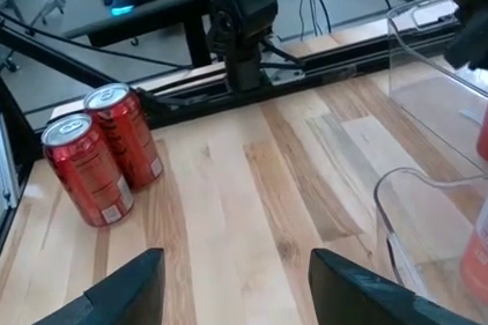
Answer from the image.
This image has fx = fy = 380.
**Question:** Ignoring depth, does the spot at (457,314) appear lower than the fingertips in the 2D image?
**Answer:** Yes.

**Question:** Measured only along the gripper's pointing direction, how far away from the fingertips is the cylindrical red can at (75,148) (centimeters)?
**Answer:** ~27.2 centimeters.

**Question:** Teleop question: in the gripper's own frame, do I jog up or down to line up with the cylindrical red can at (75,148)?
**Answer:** Down.

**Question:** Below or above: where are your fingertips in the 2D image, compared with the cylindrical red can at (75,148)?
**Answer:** Below.

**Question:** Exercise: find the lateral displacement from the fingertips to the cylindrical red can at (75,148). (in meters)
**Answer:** Left: 0.136 meters.

